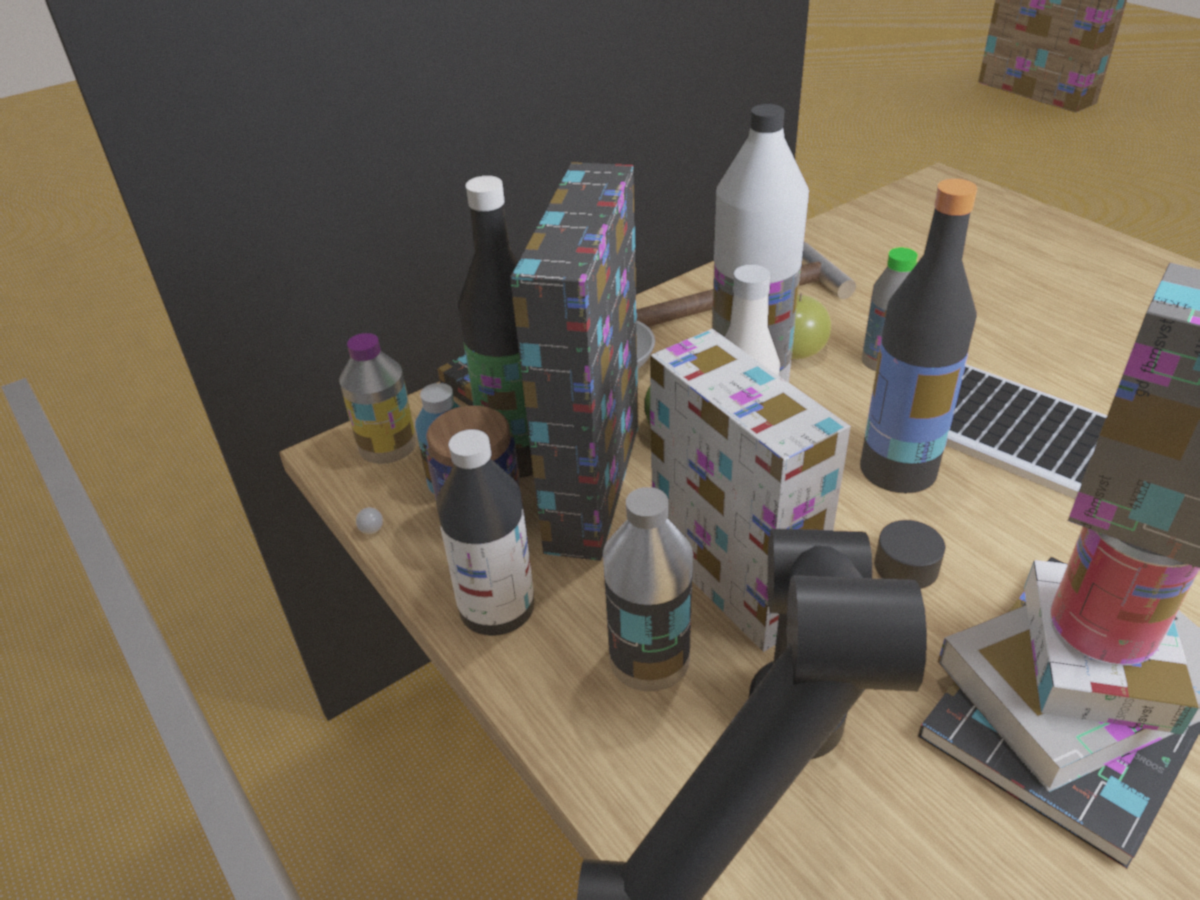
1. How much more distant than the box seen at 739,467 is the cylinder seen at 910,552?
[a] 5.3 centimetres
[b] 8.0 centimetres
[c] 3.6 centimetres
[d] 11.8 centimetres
[d] 11.8 centimetres
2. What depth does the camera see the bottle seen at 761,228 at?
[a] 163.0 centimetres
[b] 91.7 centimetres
[b] 91.7 centimetres
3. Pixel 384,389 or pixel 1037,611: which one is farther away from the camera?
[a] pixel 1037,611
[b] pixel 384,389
[b] pixel 384,389
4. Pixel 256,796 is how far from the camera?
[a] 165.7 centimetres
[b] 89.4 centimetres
[a] 165.7 centimetres
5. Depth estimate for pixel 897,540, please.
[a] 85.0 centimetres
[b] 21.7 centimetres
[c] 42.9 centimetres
[a] 85.0 centimetres
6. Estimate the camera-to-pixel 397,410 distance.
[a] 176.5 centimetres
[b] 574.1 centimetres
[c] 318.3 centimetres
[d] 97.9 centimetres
[d] 97.9 centimetres
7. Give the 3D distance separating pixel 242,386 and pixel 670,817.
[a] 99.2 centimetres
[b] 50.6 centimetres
[a] 99.2 centimetres
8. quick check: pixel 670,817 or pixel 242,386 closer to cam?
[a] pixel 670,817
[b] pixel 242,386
[a] pixel 670,817
